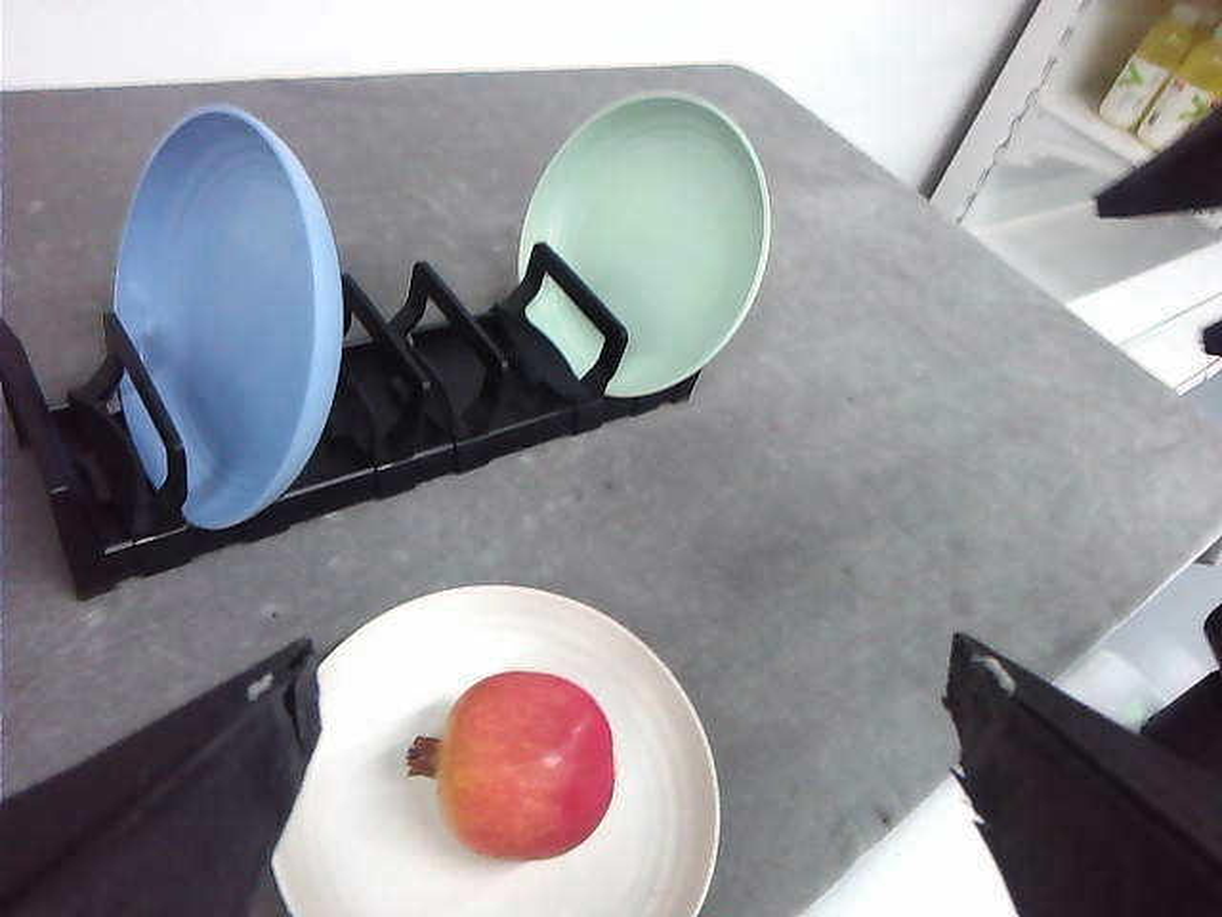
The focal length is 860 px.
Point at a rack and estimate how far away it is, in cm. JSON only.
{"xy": [380, 413], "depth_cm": 52.8}
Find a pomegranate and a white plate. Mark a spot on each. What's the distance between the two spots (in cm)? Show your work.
Pomegranate: at (527, 765), depth ≈ 36.3 cm
White plate: at (380, 805), depth ≈ 39.2 cm
Offset in the image plane ≈ 7.5 cm
Depth offset = 39.2 − 36.3 = 2.9 cm
Total distance = √(offset in the image plane² + depth offset²) = √(7.5² + 2.9²) = 8.0 cm
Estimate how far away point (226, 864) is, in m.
0.096
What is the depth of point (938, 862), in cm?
45.9
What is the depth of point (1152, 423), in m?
0.829
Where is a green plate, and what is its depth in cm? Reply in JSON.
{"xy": [650, 232], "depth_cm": 60.8}
